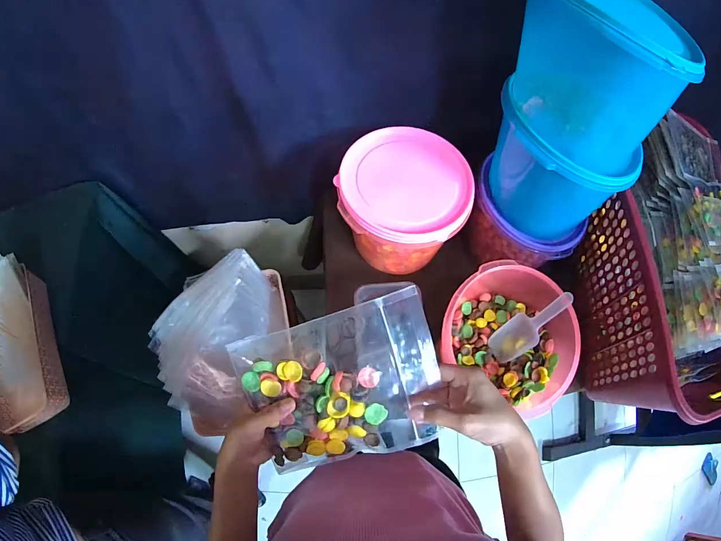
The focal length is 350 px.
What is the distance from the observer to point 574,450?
1.028 m

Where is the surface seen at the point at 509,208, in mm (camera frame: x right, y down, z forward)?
(226, -92, 490)

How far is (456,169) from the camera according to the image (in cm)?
50.7

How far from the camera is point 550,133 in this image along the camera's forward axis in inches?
13.30

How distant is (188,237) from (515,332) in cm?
86.9

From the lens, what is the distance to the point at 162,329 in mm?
582

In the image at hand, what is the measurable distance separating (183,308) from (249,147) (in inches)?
13.30

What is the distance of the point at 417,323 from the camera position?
1.022ft

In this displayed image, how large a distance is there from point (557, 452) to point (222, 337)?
48.96 inches

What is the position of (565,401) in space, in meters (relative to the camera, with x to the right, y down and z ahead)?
(0.820, 0.505, 1.138)

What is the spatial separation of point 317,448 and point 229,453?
0.300ft

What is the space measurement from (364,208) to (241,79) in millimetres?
286

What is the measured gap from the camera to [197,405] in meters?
0.620

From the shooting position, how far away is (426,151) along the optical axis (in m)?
0.516

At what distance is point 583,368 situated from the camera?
0.579 meters

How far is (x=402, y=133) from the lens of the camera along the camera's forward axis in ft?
1.728

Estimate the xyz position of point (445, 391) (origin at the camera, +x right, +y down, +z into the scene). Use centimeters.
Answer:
(8.7, 12.1, 33.1)
